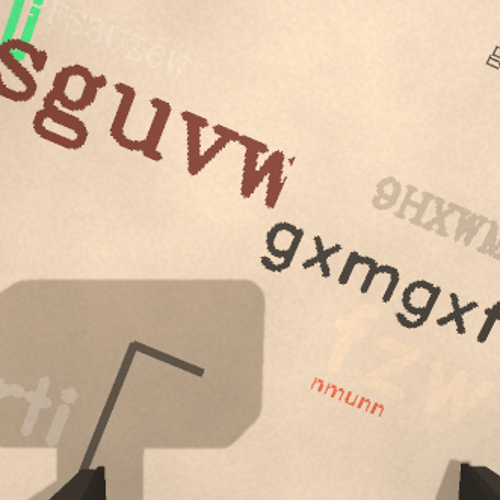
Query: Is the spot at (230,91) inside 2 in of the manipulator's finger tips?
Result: No
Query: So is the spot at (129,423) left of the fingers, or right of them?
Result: Left
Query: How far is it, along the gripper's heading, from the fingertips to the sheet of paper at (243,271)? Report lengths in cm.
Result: 0.6 cm
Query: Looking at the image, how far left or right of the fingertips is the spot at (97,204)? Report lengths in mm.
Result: Left: 34 mm
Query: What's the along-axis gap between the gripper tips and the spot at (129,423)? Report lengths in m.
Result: 0.006 m
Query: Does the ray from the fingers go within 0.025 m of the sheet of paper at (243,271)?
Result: No
